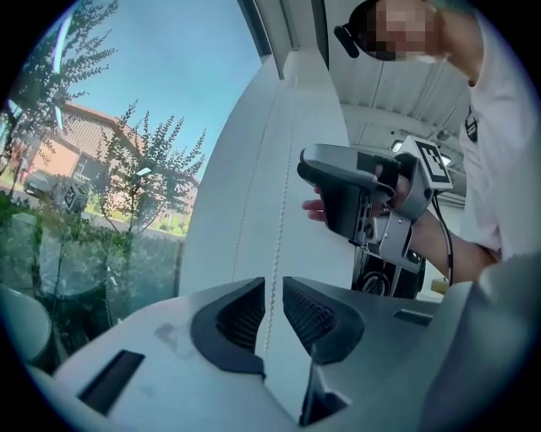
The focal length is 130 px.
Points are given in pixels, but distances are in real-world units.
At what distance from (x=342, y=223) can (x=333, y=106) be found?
366mm

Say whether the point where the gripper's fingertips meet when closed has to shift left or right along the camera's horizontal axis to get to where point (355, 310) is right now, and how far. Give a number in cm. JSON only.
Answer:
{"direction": "right", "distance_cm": 3.2}

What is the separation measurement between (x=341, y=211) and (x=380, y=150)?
2.624 meters

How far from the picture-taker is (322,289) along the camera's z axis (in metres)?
0.070

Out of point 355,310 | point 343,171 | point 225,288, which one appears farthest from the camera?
point 343,171

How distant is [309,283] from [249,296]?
42 mm

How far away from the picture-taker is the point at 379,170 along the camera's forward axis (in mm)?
99

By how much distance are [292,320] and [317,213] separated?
132 mm

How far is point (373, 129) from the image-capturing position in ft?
4.586

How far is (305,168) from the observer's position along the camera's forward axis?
5.97 inches

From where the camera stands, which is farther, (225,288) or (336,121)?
(336,121)

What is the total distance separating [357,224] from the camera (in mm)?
147

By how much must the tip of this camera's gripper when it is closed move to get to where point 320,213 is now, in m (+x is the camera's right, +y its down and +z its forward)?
(0.058, -0.057, 0.058)

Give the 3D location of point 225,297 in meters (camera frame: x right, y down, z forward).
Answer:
(-0.027, 0.046, 0.063)

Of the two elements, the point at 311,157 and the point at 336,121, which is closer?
the point at 311,157

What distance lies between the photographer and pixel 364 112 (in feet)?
3.781

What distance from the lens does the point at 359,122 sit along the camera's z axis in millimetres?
1389

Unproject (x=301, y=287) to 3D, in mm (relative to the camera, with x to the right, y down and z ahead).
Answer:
(19, 47, 77)

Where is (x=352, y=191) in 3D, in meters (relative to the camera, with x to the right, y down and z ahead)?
(0.101, -0.032, 0.143)

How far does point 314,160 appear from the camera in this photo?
0.426ft

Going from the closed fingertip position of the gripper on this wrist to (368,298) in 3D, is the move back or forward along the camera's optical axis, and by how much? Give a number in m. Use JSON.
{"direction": "back", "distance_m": 0.057}

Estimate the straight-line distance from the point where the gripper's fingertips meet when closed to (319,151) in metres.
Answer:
0.133

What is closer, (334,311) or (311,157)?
(334,311)

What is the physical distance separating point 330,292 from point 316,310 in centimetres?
1.4

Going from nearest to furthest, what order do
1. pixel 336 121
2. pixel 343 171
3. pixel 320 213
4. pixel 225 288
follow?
pixel 225 288
pixel 343 171
pixel 320 213
pixel 336 121

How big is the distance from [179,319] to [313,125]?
1.311ft

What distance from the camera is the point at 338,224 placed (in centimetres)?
15.9
